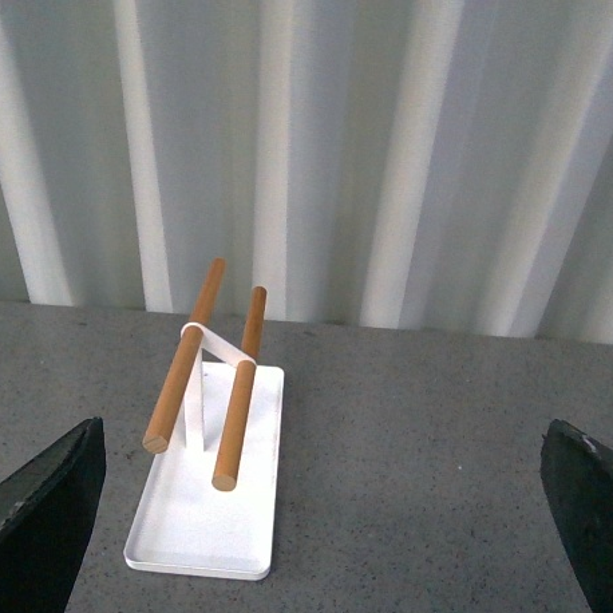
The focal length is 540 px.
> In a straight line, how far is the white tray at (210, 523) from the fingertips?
0.346 m.
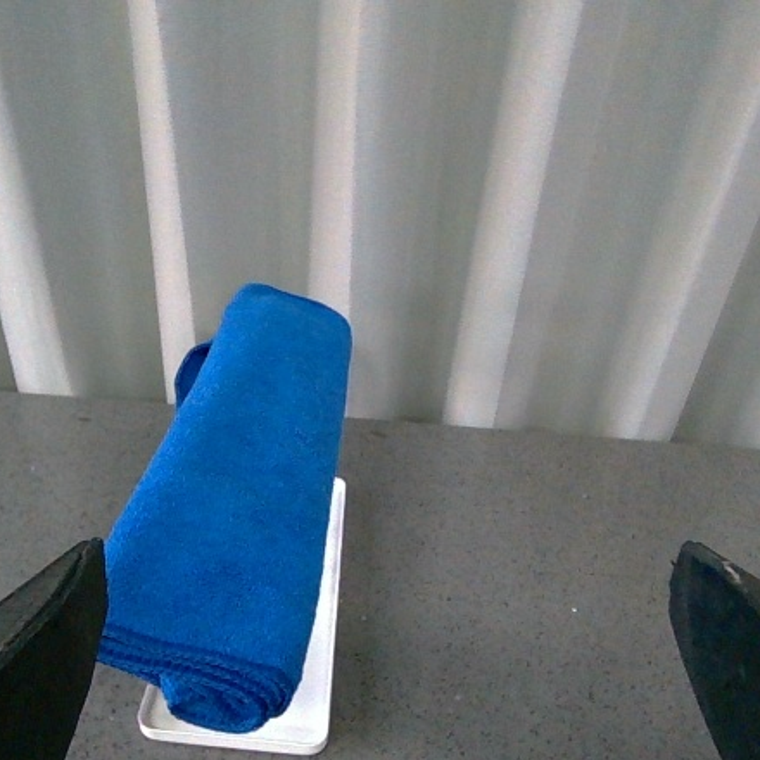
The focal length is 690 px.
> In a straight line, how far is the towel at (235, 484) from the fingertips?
0.245 m.
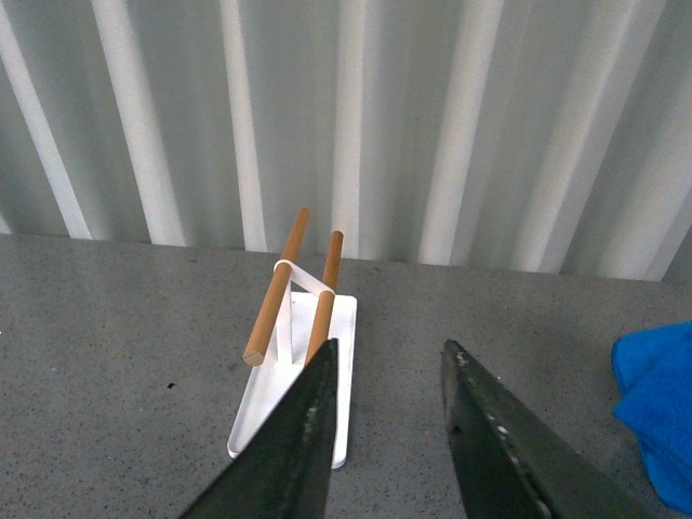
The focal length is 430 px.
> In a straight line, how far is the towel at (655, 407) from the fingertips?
0.345 m.
